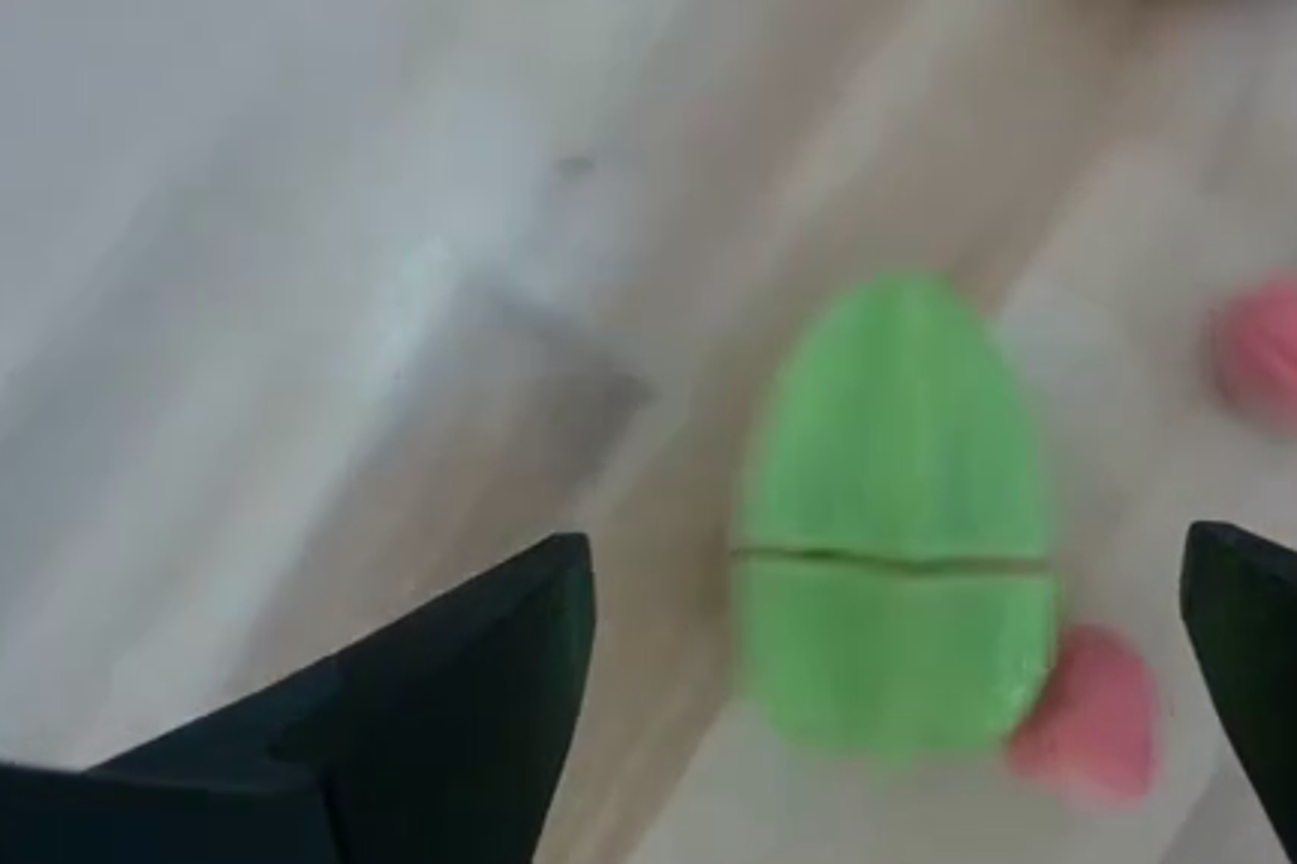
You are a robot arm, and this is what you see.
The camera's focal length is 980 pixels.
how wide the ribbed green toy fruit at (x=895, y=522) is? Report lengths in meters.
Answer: 0.049
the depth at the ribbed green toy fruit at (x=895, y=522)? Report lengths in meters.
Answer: 0.142
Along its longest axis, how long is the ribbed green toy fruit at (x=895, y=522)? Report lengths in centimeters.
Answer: 7.3
